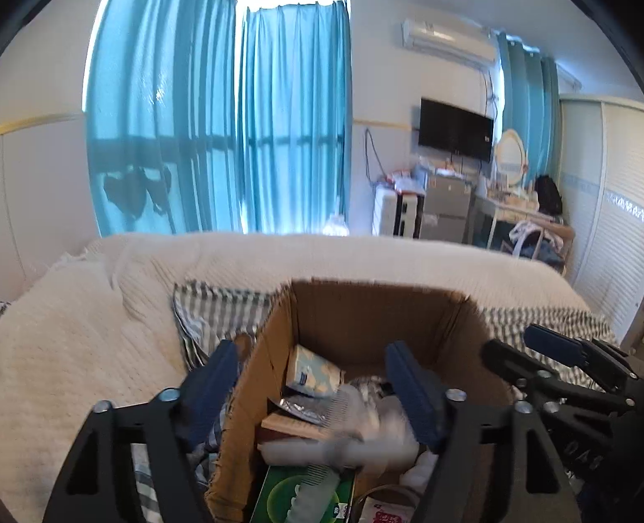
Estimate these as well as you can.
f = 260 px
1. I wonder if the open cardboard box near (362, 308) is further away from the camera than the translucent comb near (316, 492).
yes
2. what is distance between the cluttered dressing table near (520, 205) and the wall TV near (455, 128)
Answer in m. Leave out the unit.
0.82
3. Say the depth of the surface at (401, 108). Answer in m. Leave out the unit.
1.72
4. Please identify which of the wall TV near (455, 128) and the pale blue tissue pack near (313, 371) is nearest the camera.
pale blue tissue pack
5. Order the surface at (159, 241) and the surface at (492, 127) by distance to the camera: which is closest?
surface at (159, 241)
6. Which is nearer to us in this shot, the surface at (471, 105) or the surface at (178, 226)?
surface at (178, 226)
